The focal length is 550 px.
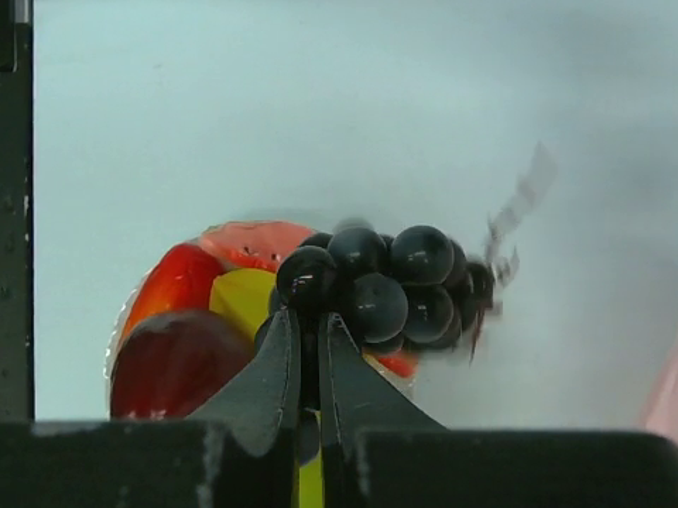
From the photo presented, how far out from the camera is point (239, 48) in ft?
1.483

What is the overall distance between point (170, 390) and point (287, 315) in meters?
0.133

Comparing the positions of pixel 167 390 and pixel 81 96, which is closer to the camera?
pixel 167 390

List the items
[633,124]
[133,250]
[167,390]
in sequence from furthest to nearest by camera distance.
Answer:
[633,124] → [133,250] → [167,390]

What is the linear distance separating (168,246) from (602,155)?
0.370 meters

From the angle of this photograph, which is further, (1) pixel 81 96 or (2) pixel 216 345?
(1) pixel 81 96

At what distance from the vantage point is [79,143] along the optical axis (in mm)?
419

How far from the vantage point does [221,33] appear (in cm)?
45.2

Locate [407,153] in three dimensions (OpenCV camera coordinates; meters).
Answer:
(0.056, -0.082, 0.456)

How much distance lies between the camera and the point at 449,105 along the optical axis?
18.51 inches

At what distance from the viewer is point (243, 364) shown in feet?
0.910

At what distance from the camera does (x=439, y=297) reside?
159 mm

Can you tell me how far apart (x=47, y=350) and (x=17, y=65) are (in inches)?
8.81

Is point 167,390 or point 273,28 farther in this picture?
point 273,28

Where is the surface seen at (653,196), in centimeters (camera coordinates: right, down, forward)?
(27.0, -4.9, 48.3)

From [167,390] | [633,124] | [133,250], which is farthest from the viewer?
[633,124]

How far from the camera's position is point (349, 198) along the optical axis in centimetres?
44.1

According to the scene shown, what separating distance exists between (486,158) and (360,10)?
0.166 m

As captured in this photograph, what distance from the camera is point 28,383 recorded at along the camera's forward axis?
0.379 m

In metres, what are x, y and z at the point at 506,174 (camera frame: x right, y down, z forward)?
(0.139, -0.066, 0.465)

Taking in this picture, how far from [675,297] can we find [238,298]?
0.373 meters

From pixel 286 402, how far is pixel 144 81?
41.2cm

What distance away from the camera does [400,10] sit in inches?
18.92
